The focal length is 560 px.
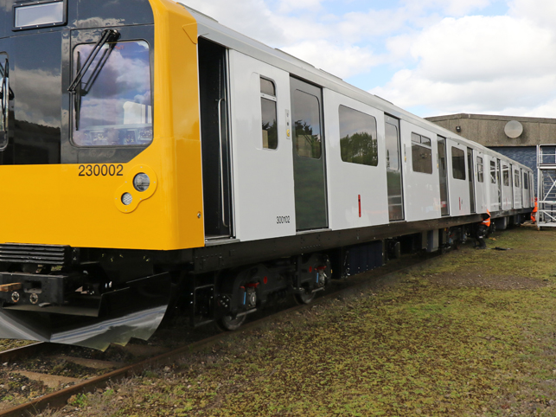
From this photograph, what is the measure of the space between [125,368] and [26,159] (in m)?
1.97

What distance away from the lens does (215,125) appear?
517cm

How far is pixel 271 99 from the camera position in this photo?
5.69 meters

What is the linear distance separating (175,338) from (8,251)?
1849mm

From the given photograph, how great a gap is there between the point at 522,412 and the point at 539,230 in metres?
22.1

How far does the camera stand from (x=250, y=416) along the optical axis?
4062mm

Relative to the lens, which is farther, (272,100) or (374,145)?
(374,145)

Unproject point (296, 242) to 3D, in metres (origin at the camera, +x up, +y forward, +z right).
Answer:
(-0.37, 6.07, 0.20)

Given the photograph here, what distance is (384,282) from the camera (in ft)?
31.9

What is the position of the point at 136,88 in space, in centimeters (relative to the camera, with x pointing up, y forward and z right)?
(97, 452, -114)

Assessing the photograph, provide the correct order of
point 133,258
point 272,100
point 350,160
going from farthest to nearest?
point 350,160 > point 272,100 > point 133,258

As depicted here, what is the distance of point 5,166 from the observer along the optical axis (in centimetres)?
497

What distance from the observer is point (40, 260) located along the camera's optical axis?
4.80 metres

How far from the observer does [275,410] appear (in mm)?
4170

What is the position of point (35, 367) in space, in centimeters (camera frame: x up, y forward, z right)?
(-138, 502, -211)

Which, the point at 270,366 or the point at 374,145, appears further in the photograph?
the point at 374,145

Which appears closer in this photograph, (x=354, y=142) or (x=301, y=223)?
(x=301, y=223)

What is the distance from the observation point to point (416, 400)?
435 centimetres

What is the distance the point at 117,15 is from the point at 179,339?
321 cm

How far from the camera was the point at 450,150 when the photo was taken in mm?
12605

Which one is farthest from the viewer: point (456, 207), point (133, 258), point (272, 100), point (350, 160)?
point (456, 207)

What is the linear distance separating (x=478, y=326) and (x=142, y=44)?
16.1 ft

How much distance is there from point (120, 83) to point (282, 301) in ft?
13.3
